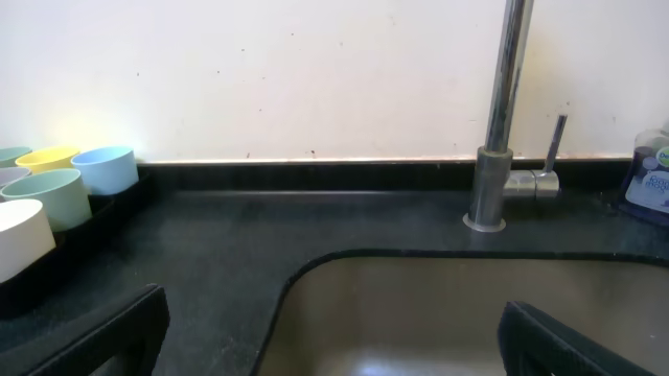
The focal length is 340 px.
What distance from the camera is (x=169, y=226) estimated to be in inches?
17.71

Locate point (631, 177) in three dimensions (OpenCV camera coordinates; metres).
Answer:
(0.361, -0.017, 0.410)

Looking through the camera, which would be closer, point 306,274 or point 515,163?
point 306,274

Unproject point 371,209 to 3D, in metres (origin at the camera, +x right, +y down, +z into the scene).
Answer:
(0.052, 0.024, 0.457)

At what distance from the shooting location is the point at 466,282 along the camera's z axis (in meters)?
0.38

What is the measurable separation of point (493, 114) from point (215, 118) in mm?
366

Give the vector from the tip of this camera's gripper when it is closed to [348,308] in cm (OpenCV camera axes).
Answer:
(1.8, 9.9, 29.1)

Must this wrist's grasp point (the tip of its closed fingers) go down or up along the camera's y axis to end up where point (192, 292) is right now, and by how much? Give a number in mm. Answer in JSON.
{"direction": "down", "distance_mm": 66}

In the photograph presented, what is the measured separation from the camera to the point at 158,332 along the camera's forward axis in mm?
94

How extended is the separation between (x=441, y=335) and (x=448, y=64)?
33.3cm

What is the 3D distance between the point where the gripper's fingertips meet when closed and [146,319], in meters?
0.05

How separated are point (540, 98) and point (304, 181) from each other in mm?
336

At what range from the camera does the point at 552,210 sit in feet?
1.41

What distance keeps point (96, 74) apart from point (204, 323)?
403 millimetres

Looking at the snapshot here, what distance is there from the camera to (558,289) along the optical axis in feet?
1.21

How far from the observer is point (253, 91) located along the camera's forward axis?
0.47m

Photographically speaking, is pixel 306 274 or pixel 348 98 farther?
pixel 348 98

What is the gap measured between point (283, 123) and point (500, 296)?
1.148ft

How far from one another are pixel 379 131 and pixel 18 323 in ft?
1.46

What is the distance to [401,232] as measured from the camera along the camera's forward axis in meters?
0.40

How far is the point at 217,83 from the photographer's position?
18.58 inches

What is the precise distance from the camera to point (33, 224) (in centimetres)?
32.5

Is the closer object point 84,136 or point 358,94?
point 358,94

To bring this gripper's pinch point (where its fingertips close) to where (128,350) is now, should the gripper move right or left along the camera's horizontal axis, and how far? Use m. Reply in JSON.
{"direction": "left", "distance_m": 0.048}

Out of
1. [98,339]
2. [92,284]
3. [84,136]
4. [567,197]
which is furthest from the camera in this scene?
[84,136]

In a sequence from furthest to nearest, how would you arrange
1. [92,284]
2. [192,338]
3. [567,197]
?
1. [567,197]
2. [92,284]
3. [192,338]

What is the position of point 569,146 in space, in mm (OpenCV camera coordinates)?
(324, -61, 465)
